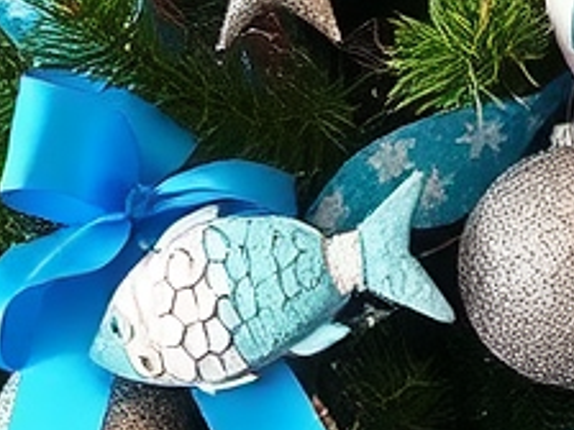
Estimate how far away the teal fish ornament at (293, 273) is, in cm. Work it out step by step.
Edges: (91, 355), (432, 280)
Physical size ≈ 9.7 cm
Apparent size = √((432 - 91)² + (355 - 280)²) = 349 px
Focal length ≈ 1870 px
Distance = focal length × physical size / apparent size = 1870 × 9.7 / 349 = 52.0 cm
